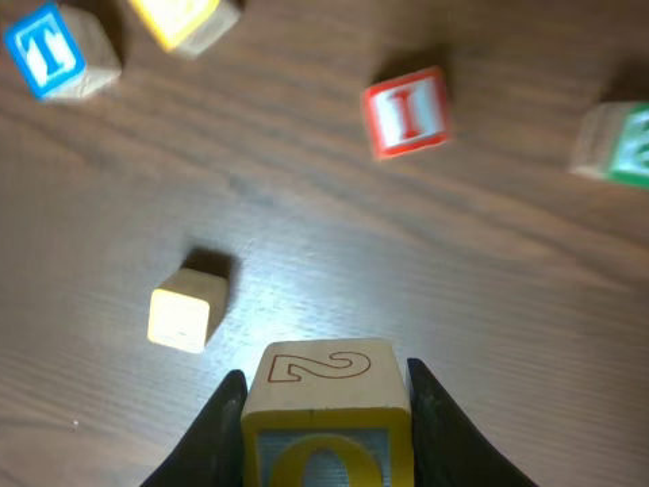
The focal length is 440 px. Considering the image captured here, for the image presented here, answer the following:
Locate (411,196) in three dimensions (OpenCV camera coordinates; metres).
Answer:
(0.043, -0.023, 0.218)

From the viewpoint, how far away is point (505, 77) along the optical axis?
197 mm

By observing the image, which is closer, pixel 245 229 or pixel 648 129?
pixel 648 129

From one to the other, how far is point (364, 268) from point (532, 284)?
8.5cm

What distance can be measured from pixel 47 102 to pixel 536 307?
0.905 ft

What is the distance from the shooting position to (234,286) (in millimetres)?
244

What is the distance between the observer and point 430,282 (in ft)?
0.753

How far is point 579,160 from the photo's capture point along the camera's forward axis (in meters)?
0.201

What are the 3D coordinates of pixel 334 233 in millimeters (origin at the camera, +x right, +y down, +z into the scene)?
(5, -5, 228)

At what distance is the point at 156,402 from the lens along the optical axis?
0.900 feet

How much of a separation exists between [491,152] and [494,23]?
0.055 m

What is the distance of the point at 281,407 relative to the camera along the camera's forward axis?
0.074 m

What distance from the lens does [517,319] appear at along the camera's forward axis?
0.755 feet

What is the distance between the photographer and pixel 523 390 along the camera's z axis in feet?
0.792

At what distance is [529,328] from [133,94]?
0.776ft

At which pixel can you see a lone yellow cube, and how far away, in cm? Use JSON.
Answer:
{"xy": [185, 311], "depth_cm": 21.7}

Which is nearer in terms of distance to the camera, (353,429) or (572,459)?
(353,429)

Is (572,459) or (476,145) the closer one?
(476,145)
